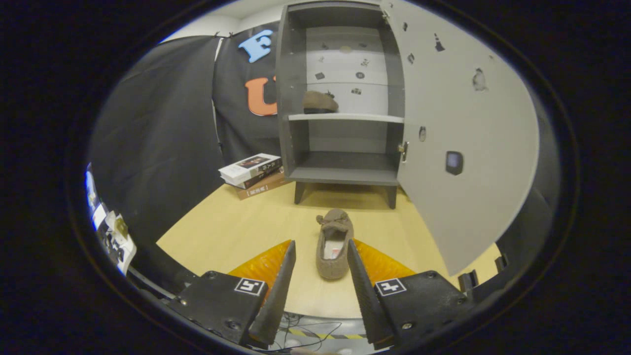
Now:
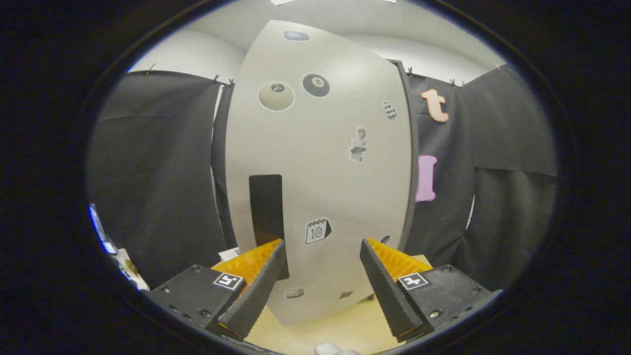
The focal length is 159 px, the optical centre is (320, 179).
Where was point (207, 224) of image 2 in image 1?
[208, 154]
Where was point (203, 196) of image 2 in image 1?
[204, 127]
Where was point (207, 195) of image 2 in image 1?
[208, 125]
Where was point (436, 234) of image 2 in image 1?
hidden
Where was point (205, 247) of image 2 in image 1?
[206, 182]
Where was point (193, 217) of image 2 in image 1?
[194, 149]
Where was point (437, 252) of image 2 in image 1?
hidden
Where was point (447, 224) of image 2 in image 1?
hidden
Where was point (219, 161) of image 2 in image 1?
[220, 92]
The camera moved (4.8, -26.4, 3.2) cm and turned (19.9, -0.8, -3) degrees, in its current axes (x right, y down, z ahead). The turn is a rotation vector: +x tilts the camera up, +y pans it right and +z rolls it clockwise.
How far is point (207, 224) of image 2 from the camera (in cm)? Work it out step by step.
In image 1: (208, 154)
Lens distortion: too large to triangulate
Estimated depth ≈ 81.4 cm
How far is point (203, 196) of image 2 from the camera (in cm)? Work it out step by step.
In image 1: (204, 127)
Lens distortion: too large to triangulate
Estimated depth ≈ 81.0 cm
